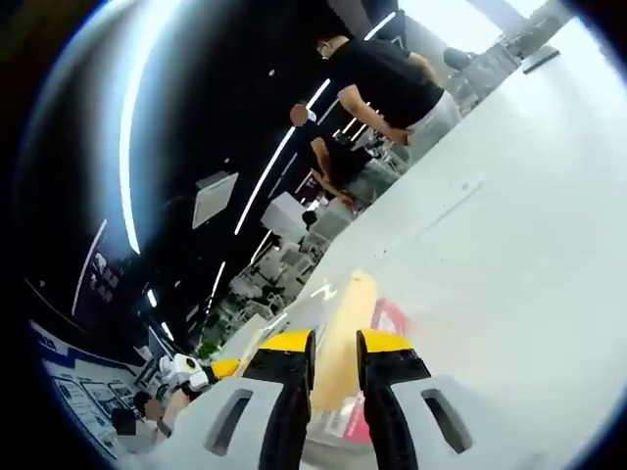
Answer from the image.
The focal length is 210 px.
Query: the camera and pixel (268, 267) less than 700 centimetres apart? True or false?
Result: true
Query: Quick check: how far is pixel (455, 328) from pixel (364, 254), in centimetres?
Result: about 38 centimetres
Query: Judging by depth only, is pixel (382, 334) nearer to the viewer than pixel (285, 63)? True or false?
Result: true
Query: Camera distance of pixel (176, 166), in centimetres?
Result: about 201 centimetres
Query: What is the Euclidean distance between pixel (382, 334) and pixel (217, 198), in centimetres?
Result: about 369 centimetres
